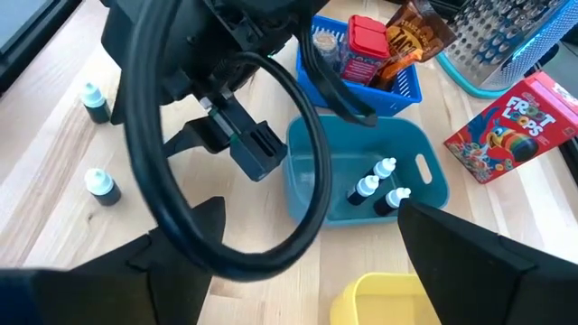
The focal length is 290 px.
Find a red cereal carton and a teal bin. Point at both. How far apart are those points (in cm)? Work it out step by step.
Red cereal carton: at (526, 123), depth ≈ 30.7 cm
Teal bin: at (362, 144), depth ≈ 33.3 cm
Difference in the image plane ≈ 16.9 cm
Depth difference = 33.3 − 30.7 = 2.6 cm
Straight-line distance = √(difference in the image plane² + depth difference²) = √(16.9² + 2.6²) = 17.1 cm
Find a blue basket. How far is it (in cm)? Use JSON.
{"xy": [388, 103], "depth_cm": 34.6}
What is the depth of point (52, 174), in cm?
25.9
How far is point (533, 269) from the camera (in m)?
0.058
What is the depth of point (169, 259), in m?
0.066
